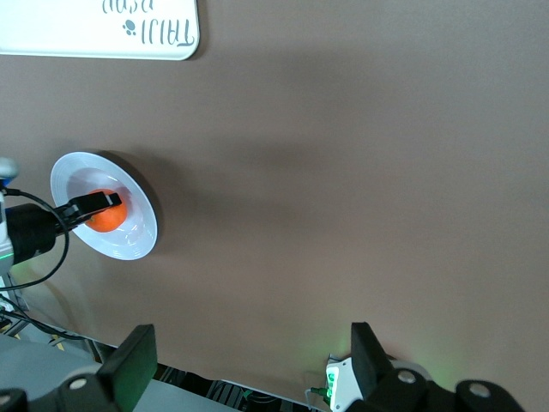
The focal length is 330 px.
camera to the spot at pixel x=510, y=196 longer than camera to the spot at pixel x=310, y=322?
no
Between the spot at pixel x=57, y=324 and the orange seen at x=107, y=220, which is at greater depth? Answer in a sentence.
The spot at pixel x=57, y=324 is further.
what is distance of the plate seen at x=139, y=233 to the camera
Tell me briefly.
61.6 centimetres from the camera.
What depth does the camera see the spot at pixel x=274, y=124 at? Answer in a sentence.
The depth is 45.2 centimetres.
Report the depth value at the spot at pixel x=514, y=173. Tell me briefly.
Roughly 39.0 centimetres from the viewpoint.
